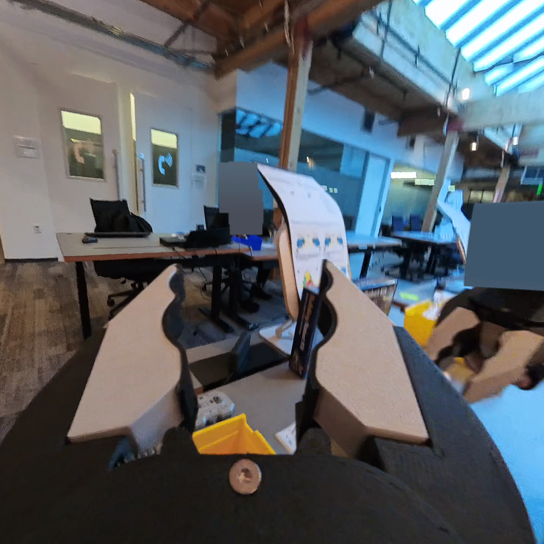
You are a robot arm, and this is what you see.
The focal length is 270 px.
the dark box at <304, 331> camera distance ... 25 in
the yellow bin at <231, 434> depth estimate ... 15 in
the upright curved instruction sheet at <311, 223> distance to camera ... 31 in
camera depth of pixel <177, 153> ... 175 in
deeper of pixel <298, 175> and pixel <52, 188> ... Pixel <52, 188>
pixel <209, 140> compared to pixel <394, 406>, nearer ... Pixel <394, 406>
